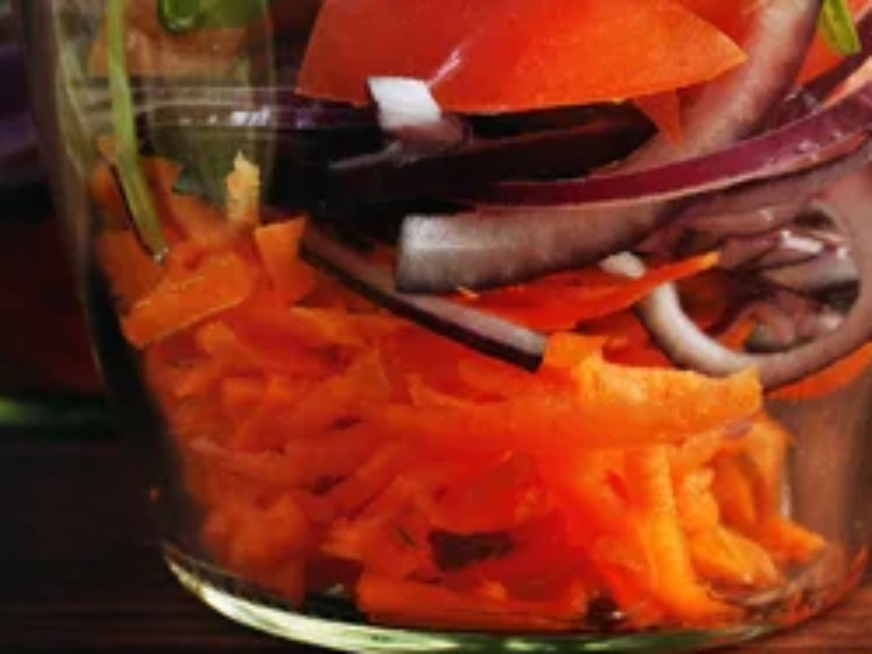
<question>the glass jar seen at (523, 5) further than 20 centimeters from cam
Answer in JSON.</question>
<answer>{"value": true}</answer>
<question>What distance separates the spot at pixel (411, 344) from the camera? Use cm. Answer in JSON.</question>
<answer>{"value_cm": 51.5}</answer>
<question>Tell me the distance from the camera to the spot at pixel (555, 347). Use cm. Answer in JSON.</question>
<answer>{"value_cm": 51.2}</answer>
<question>Next, the distance between the glass jar seen at (523, 5) and the red tomato slice seen at (502, 22). Use cm. Answer in JSON.</question>
<answer>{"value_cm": 0.3}</answer>
<question>Based on this photo, what's the distance between the spot at pixel (555, 347) and the spot at pixel (246, 169)? Use cm. Answer in JSON.</question>
<answer>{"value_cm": 3.6}</answer>
